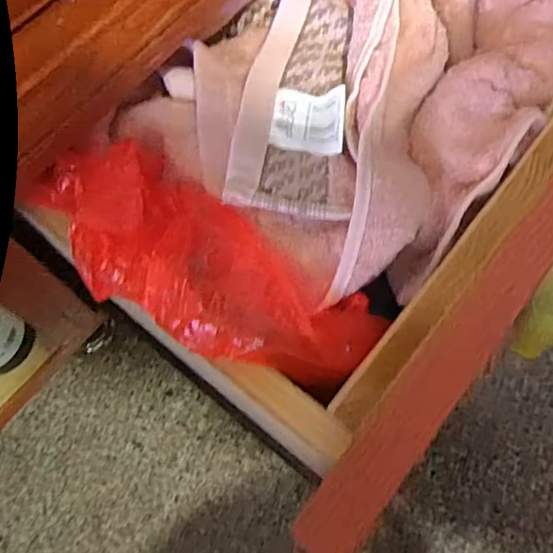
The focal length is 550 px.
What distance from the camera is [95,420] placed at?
0.553 m

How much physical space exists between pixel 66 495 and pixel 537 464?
44.8 centimetres

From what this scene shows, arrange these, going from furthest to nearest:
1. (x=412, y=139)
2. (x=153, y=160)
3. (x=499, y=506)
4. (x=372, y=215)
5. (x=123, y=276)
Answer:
1. (x=499, y=506)
2. (x=412, y=139)
3. (x=153, y=160)
4. (x=372, y=215)
5. (x=123, y=276)

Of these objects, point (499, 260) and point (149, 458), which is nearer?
point (499, 260)

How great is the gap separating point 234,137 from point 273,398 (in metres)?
0.129

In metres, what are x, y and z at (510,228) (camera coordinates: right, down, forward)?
(0.118, -0.024, 0.278)

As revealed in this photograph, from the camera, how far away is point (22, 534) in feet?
1.690

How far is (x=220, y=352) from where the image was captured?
236 millimetres

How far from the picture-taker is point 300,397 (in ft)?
0.805

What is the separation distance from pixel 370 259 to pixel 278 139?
78 millimetres

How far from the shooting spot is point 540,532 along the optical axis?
0.500 m

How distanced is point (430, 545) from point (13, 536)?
0.386m

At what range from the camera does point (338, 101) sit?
285 mm

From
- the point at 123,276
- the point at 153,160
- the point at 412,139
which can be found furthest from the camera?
the point at 412,139

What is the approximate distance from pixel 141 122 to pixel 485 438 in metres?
0.433

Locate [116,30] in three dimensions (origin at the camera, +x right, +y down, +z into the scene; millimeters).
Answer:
(-68, -104, 234)

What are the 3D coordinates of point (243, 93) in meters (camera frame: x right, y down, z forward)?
(-0.017, -0.098, 0.294)

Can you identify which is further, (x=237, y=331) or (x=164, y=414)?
(x=164, y=414)

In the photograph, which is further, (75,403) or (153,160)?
(75,403)

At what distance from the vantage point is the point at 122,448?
21.31 inches

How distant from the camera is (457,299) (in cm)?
26.4

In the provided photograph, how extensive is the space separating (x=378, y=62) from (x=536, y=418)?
0.405 metres

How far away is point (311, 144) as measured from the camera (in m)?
0.280
